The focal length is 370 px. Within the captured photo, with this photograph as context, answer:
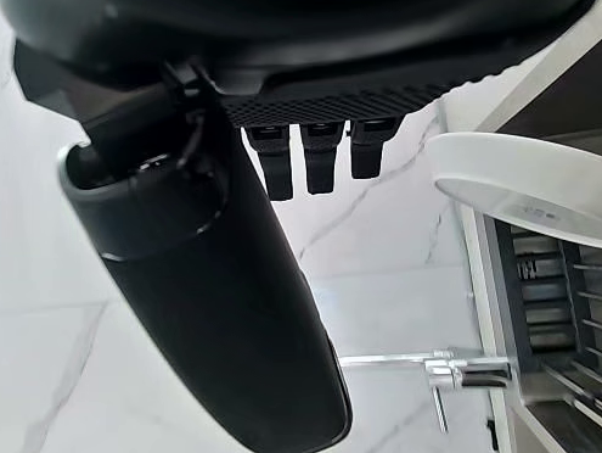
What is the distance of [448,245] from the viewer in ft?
1.95

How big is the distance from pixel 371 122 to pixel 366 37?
2.70 inches

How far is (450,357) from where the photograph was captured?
1.619ft

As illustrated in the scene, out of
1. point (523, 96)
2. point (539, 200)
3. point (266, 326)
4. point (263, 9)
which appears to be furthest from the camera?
point (523, 96)

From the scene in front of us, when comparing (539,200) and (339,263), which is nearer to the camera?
(539,200)

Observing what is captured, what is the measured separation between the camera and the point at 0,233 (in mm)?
686

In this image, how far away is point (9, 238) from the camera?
68.2 cm

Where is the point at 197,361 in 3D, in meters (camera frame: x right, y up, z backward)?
(-0.019, -0.025, -0.067)

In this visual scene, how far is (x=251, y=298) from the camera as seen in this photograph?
0.06 metres

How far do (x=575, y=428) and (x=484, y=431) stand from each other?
0.750ft

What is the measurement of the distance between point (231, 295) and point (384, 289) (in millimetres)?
577

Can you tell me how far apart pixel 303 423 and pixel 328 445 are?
11 millimetres

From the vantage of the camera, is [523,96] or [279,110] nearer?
[279,110]

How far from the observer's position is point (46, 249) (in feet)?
2.19

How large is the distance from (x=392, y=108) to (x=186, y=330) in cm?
6.2

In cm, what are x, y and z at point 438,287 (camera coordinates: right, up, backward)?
(21.3, -9.5, -59.5)

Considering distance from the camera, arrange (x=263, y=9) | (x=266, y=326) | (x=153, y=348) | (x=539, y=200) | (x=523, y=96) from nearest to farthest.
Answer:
1. (x=263, y=9)
2. (x=266, y=326)
3. (x=539, y=200)
4. (x=523, y=96)
5. (x=153, y=348)

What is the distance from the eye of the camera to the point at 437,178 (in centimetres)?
30.8

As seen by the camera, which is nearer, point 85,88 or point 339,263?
point 85,88

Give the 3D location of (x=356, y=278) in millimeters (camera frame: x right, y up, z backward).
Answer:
(91, -85, -623)

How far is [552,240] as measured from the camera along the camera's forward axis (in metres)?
0.43

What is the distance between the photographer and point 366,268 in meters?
0.62
